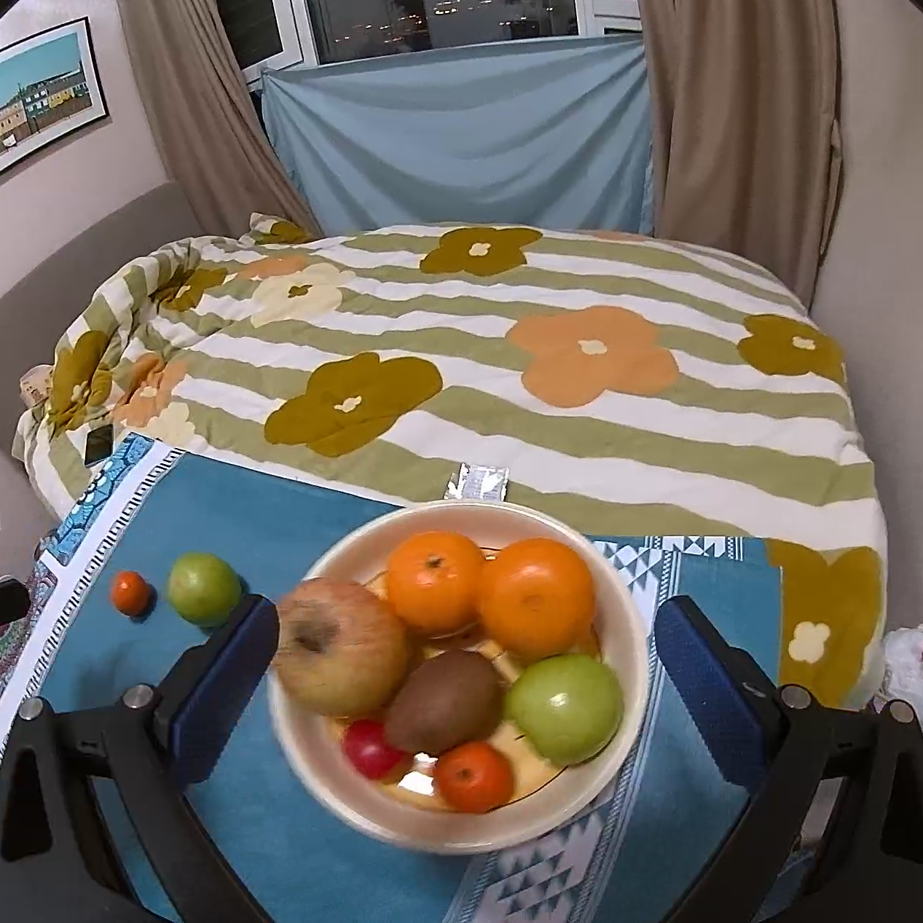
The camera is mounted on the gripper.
To grasp the tangerine at column 537, row 595, what opening width is needed (cm)? Reply in plain English.
Answer: Just about 5.5 cm.
What's the depth to the kiwi at column 448, row 704 (cm)? Reply in plain English.
Answer: Around 18.2 cm.
At what distance from the camera does the green apple at column 565, row 701 appear (cm)? Reply in plain English.
Answer: 17.4 cm or so.
